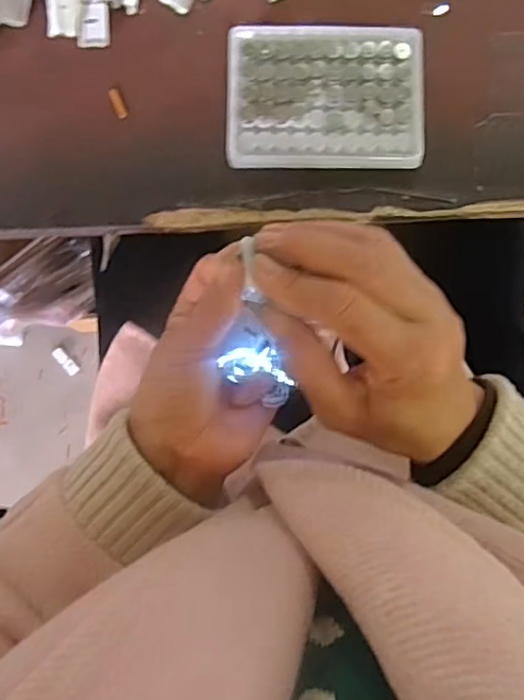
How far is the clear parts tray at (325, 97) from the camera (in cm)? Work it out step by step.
Edges: (226, 97), (424, 97)
Physical size ≈ 13.6 cm
Size in pixels = 424 - 226 = 198 px
Focal length ≈ 610 px
Distance from the camera = focal length · physical size / size in pixels = 610 · 13.6 / 198 = 41.9 cm
